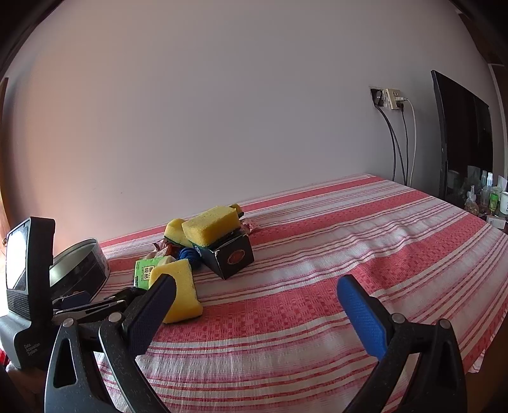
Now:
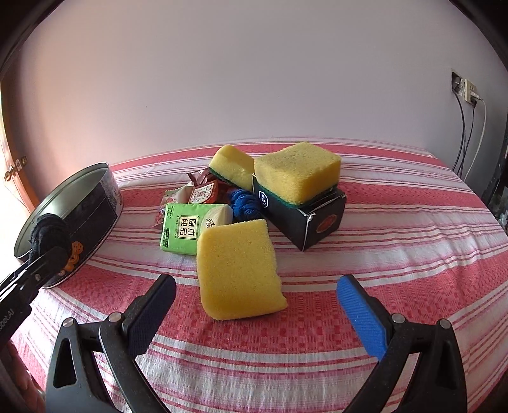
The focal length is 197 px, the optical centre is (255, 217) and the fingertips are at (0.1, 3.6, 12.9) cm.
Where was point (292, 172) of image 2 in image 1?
[198, 227]
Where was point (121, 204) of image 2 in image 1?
[108, 269]
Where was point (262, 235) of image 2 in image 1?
[185, 267]
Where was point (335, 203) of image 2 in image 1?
[238, 241]
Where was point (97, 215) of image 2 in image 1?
[91, 274]
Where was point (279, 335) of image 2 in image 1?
[202, 331]
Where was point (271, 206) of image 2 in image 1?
[202, 254]
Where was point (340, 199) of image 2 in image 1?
[242, 237]
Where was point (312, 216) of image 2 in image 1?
[217, 252]
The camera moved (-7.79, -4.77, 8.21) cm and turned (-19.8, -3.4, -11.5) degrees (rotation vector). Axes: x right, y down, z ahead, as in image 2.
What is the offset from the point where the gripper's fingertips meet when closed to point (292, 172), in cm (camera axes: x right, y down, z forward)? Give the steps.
Same point in image 1: (198, 227)
Lens distortion: small
With the camera's turn undone = (198, 227) rotated by (19.8, 3.4, 11.5) degrees = (214, 147)
Shift in x = 214 - 292 = -78 px
Pixels from centre = 214 - 255 = -41 px
Depth = (focal length × move right - pixels from centre × move ahead) / shift = (197 × (-7.79) - (-41) × 8.21) / (-78) = (-1534.63 - (-336.61)) / (-78) = -1198.02 / (-78) = 15.4 cm
Right of the camera ≈ 3.0 cm
Down from the camera ≈ -3.6 cm
Offset = (right, down, depth) - fingertips = (3.0, -3.6, 15.4) - (0.1, 3.6, 12.9) = (2.9, -7.2, 2.5) cm
Between the fingers? no
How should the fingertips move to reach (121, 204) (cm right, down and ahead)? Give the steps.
Same point in image 1: (108, 269)
Lens distortion: too large to triangulate
Depth ≈ 27.0 cm
Right of the camera ≈ -22.1 cm
Down from the camera ≈ -2.2 cm
Offset = (right, down, depth) - fingertips = (-22.1, -2.2, 27.0) - (0.1, 3.6, 12.9) = (-22.2, -5.8, 14.1) cm
Between the fingers? no
